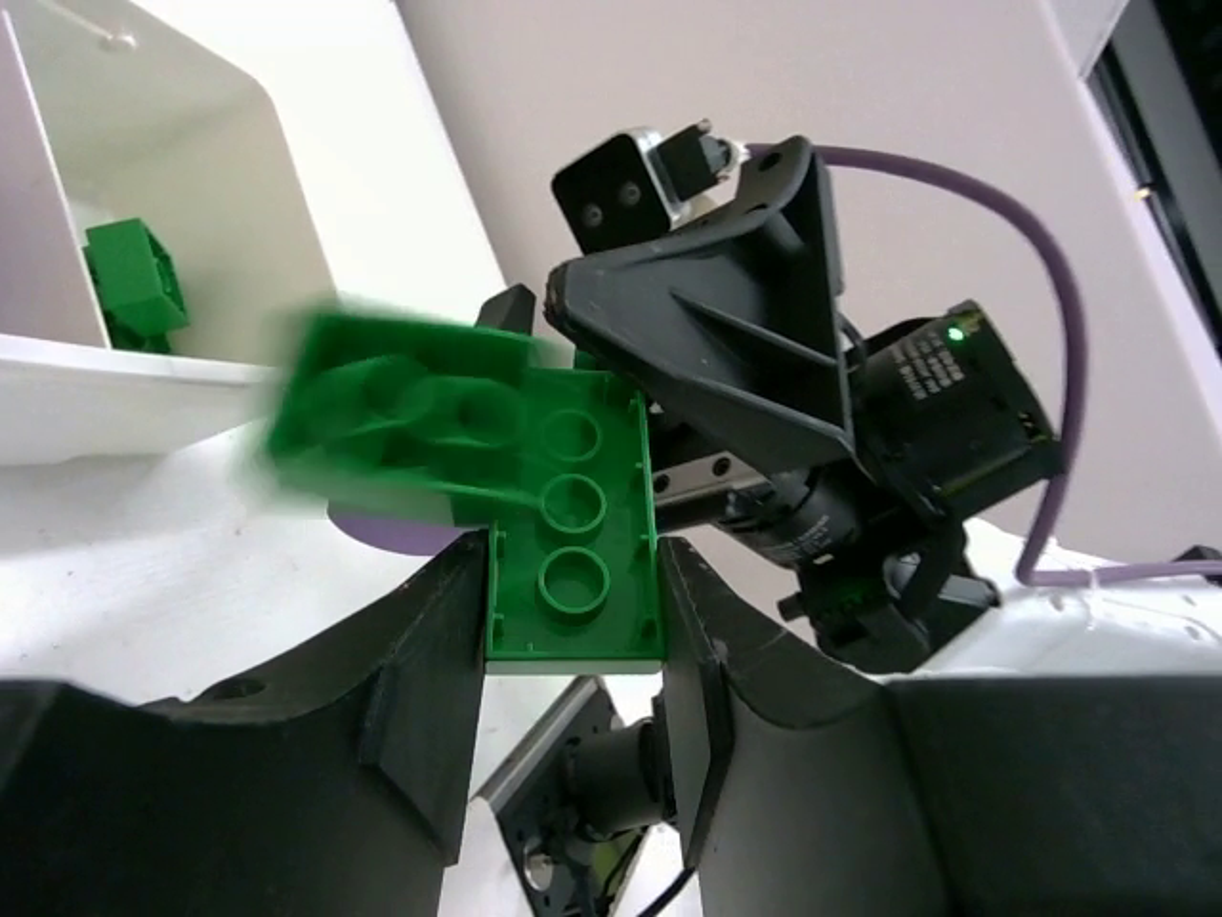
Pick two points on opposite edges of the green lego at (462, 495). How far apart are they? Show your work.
Real size ≈ 6.8 cm
Edge pixels: (282, 481), (651, 511)
Size in the image = sqrt((651 - 282)^2 + (511 - 481)^2) = 370 px
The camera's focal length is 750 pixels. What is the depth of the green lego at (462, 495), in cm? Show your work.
Distance = focal length * real size / size in the image = 750 * 6.8 / 370 = 13.8 cm
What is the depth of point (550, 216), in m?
0.78
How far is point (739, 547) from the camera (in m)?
0.76
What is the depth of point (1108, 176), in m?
0.63
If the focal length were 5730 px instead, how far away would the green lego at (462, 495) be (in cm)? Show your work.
Distance = focal length * real size / size in the image = 5730 * 6.8 / 370 = 105.3 cm
